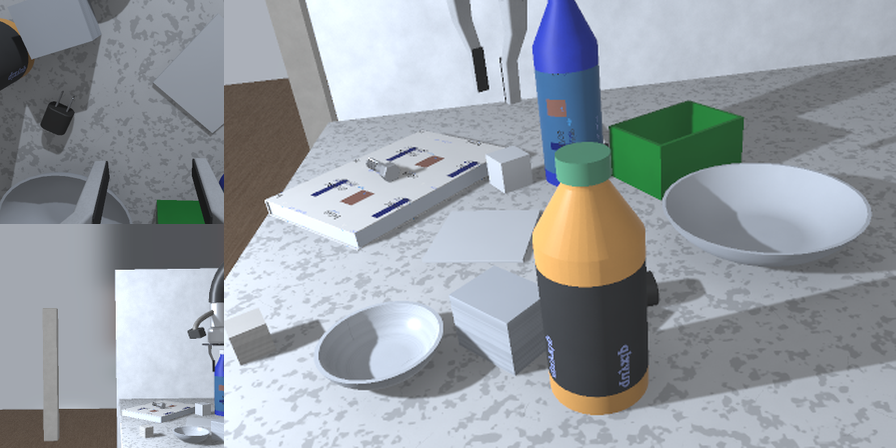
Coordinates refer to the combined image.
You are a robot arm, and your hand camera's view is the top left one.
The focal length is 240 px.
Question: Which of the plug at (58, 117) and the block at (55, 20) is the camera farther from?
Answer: the plug

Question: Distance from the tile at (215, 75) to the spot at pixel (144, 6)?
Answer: 0.100 m

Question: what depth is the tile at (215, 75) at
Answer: 0.235 m

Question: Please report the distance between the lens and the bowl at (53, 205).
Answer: 0.340 m

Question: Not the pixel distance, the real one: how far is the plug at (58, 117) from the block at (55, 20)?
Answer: 0.105 m

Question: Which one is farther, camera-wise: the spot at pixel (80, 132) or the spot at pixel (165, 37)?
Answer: the spot at pixel (80, 132)

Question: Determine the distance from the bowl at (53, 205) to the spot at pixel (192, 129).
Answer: 0.213 m

